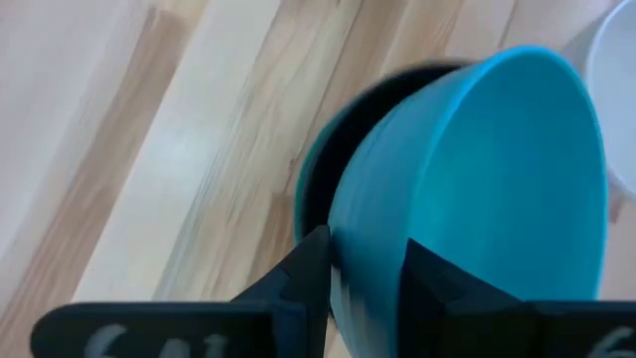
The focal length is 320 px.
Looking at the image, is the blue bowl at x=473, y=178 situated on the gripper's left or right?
right
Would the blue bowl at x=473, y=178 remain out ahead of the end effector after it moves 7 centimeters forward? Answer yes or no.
no
